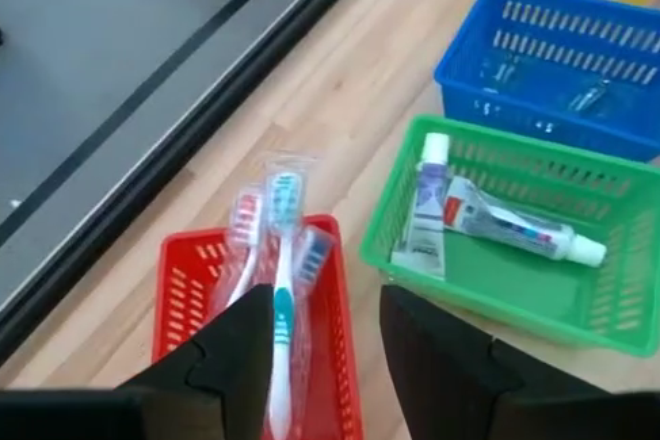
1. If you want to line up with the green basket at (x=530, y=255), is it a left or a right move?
right
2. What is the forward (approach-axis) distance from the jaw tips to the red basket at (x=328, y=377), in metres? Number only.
0.133
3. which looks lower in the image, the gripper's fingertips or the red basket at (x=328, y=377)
The red basket at (x=328, y=377)
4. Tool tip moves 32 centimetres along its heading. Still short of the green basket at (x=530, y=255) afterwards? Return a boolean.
False
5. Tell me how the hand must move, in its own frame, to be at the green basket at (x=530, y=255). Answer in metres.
right: 0.150, then down: 0.059, then forward: 0.173
